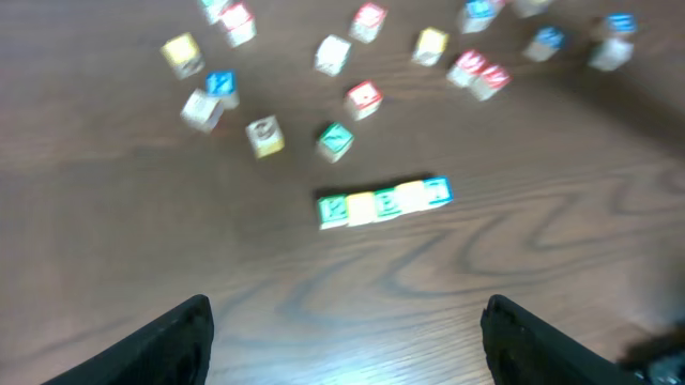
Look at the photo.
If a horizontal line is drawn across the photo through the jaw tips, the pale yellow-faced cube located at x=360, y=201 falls above it.
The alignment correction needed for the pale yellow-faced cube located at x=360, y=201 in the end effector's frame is 0.6 inches to the right and 4.2 inches down.
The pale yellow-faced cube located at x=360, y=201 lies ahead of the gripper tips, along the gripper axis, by 10.8 inches.
